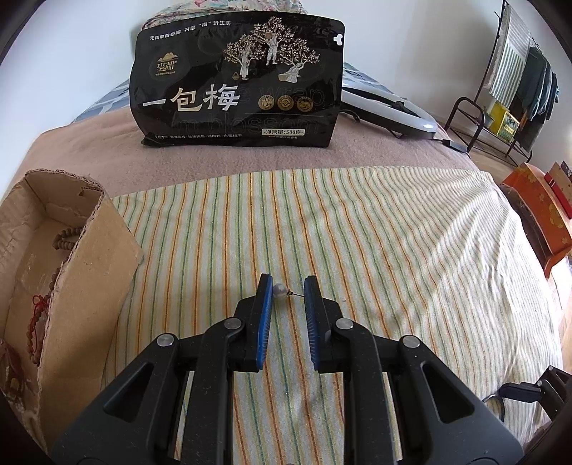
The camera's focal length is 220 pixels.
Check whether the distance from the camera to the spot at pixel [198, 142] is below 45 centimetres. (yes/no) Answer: Yes.
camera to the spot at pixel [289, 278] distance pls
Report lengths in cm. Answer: 13.8 centimetres.
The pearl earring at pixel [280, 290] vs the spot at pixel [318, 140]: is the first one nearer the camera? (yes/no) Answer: Yes.
